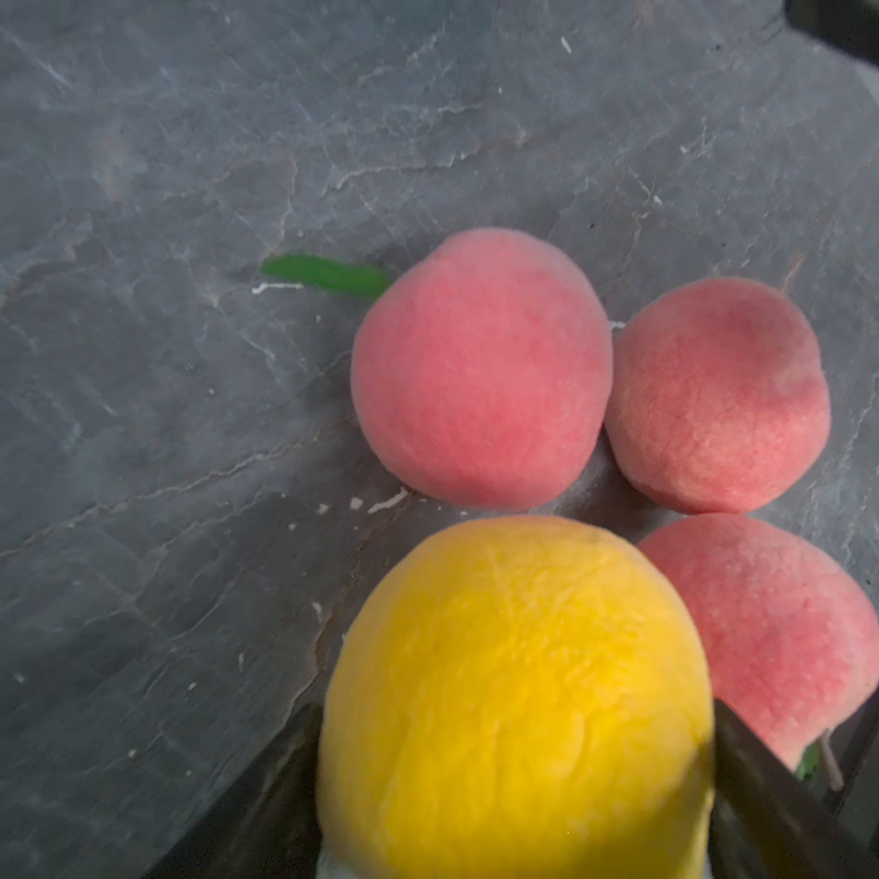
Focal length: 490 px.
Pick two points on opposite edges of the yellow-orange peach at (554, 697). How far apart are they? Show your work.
Real size ≈ 6.0 cm
Edge pixels: (326, 697), (712, 697)
Size in pixels = 712 - 326 = 386 px
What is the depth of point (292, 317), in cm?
15.9
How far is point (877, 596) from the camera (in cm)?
25.5
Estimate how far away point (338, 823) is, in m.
0.067
